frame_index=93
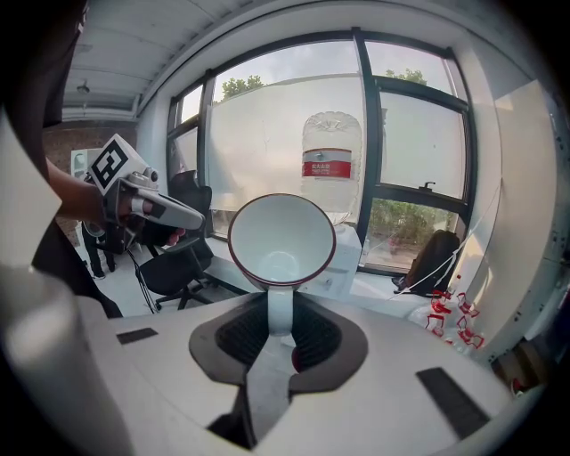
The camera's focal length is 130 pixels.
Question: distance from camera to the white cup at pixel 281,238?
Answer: roughly 109 mm

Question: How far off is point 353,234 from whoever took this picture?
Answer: roughly 556 mm

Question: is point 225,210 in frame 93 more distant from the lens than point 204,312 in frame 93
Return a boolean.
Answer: true

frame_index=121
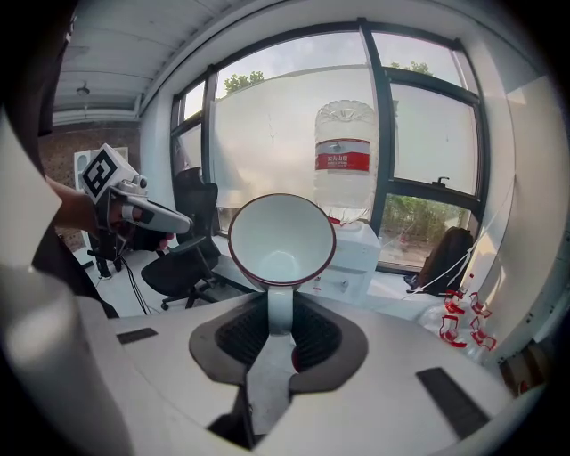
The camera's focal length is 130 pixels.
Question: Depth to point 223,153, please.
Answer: roughly 1324 mm

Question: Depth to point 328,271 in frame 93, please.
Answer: roughly 527 mm

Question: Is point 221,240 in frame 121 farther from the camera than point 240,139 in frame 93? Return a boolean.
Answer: true

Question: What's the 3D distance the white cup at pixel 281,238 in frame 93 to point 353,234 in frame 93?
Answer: roughly 541 mm

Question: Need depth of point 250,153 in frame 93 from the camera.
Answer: roughly 1198 mm

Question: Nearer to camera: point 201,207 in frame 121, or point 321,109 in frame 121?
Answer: point 321,109 in frame 121

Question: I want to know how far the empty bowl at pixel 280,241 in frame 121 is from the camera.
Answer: roughly 110 mm

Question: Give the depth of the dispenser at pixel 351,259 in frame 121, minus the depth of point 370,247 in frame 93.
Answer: -575 mm

